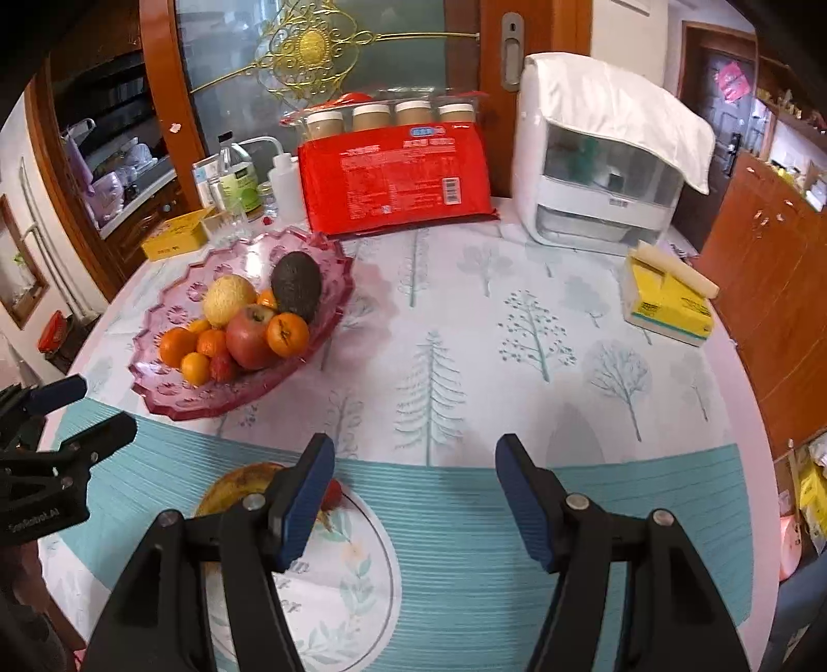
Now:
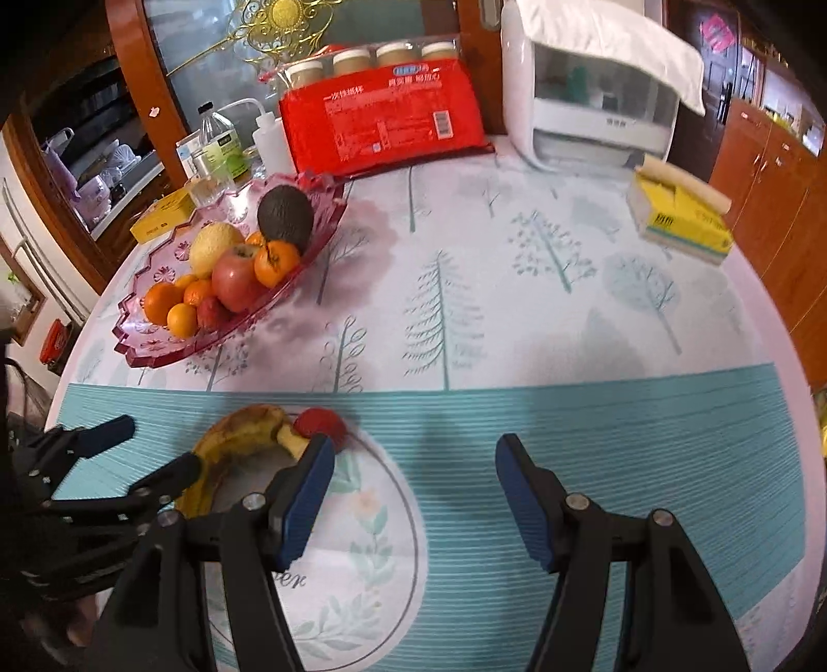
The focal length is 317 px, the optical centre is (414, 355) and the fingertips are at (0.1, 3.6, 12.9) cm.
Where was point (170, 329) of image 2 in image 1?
[183, 373]
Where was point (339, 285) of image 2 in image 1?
[341, 354]
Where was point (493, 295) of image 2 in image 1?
[477, 381]
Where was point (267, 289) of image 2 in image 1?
[278, 358]
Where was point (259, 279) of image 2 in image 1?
[270, 347]
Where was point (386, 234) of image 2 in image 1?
[387, 306]
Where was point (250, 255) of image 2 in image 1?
[262, 319]
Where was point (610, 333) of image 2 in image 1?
[579, 422]
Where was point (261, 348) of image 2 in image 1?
[269, 404]
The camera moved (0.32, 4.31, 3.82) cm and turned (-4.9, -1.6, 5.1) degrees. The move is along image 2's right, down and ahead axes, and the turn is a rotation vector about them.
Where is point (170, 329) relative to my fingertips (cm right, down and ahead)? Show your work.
Match in image 1: (183, 373)
Lens distortion: too large to triangulate
Estimated depth ≈ 23.3 cm
Right of the camera ≈ -23.2 cm
Down from the camera ≈ -2.5 cm
Offset = (right, down, depth) - fingertips = (-23.2, -2.5, 23.3) - (0.1, 3.6, 12.9) = (-23.3, -6.1, 10.4) cm
Would closing now pinch that exact spot? no
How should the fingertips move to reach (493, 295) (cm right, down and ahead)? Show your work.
Match in image 1: (477, 381)
Lens distortion: small
With the camera's turn undone = (477, 381) rotated by (4.9, 1.6, -5.1) degrees = (487, 348)
Shift in y = 348 - 295 = 53 px
Pixels from centre = 348 - 355 = -7 px
Depth = (focal length × move down - pixels from centre × move ahead) / shift = (317 × 4.31 - (-7) × 3.82) / 53 = (1366.27 - (-26.74)) / 53 = 1393.01 / 53 = 26.3 cm
Right of the camera ≈ 6.8 cm
Down from the camera ≈ -5.2 cm
Offset = (right, down, depth) - fingertips = (6.8, -5.2, 26.3) - (0.1, 3.6, 12.9) = (6.7, -8.8, 13.4) cm
Would closing now pinch that exact spot? no
